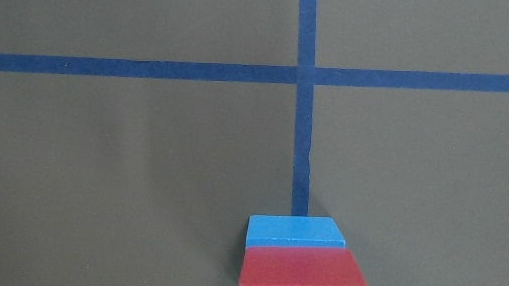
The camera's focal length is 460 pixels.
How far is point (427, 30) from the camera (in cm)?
26.8
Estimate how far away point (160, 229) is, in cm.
27.2
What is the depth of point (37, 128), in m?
0.27
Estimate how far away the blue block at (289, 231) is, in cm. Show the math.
Physical size ≈ 4.8 cm
Edge pixels: (247, 231), (339, 231)
Apparent size = 339 - 247 = 92 px
Distance = focal length * physical size / apparent size = 460 * 4.8 / 92 = 24.0 cm
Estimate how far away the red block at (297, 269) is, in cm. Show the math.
Physical size ≈ 5.2 cm
Edge pixels: (240, 279), (355, 260)
Apparent size = sqrt((355 - 240)^2 + (279 - 260)^2) = 117 px
Distance = focal length * physical size / apparent size = 460 * 5.2 / 117 = 20.4 cm
